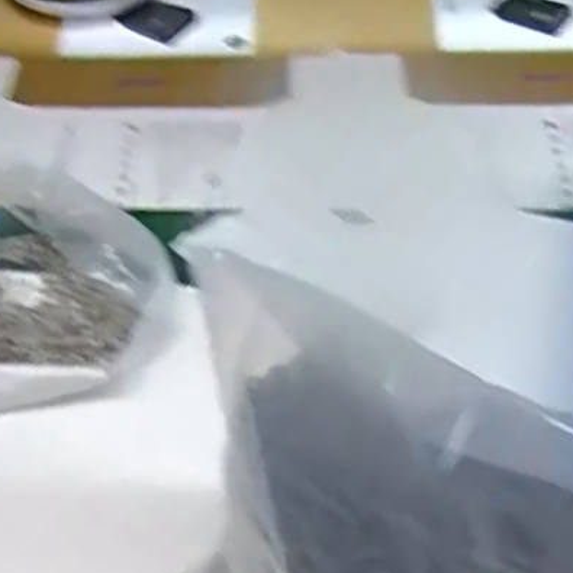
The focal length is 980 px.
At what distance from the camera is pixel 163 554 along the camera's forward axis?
0.421 m

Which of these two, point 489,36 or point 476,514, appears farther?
point 489,36

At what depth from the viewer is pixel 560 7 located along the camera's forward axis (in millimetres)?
621

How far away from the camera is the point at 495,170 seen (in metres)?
0.546

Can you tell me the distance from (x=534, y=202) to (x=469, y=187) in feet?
0.116

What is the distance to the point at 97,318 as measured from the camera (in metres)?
0.483

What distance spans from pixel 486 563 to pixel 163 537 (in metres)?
0.195

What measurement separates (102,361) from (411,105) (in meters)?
0.241

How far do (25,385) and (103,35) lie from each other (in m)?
0.269

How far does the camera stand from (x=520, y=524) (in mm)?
264

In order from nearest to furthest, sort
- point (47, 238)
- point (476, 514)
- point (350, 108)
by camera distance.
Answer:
1. point (476, 514)
2. point (47, 238)
3. point (350, 108)

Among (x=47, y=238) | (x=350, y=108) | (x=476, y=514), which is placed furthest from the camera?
(x=350, y=108)

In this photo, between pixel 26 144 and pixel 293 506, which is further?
pixel 26 144

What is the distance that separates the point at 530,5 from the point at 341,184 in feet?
0.636

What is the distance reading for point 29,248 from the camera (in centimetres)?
51.4

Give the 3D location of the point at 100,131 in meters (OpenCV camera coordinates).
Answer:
(-0.111, -0.092, 0.573)

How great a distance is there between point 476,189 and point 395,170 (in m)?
0.046

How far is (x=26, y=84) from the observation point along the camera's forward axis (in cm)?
59.6

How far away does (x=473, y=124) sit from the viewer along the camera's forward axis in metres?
0.565

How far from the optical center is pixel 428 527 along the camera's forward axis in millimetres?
264

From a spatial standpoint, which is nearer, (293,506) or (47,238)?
(293,506)

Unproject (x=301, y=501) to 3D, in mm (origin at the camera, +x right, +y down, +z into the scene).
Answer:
(4, 57, 275)

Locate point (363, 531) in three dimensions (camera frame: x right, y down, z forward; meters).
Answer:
(0.020, 0.064, 0.269)
